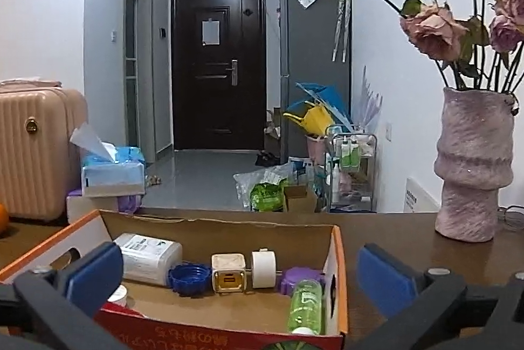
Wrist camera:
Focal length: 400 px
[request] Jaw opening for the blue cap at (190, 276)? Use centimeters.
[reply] The blue cap at (190, 276): about 5.0 cm.
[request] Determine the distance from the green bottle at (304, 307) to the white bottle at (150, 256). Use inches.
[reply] ~7.6 in
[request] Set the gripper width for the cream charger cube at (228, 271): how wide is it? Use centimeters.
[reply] Close to 4.0 cm.
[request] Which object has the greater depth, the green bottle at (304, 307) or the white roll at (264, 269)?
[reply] The white roll is further away.
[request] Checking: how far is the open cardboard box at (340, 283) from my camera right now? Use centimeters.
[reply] Close to 33.5 cm.
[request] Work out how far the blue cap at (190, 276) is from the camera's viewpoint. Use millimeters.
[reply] It's roughly 461 mm from the lens.
